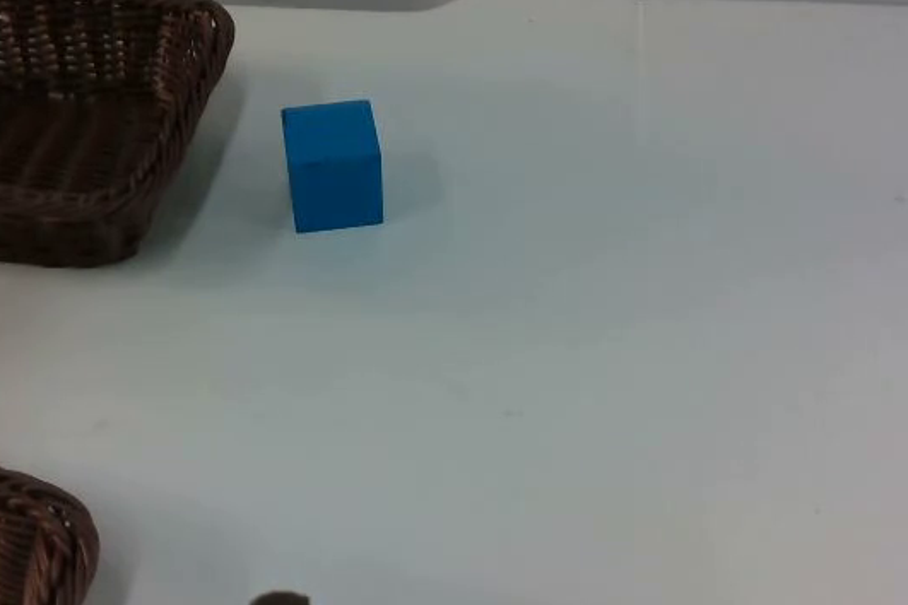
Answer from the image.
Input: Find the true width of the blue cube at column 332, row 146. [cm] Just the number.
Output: 4.8
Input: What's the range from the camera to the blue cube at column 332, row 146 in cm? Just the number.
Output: 55.2
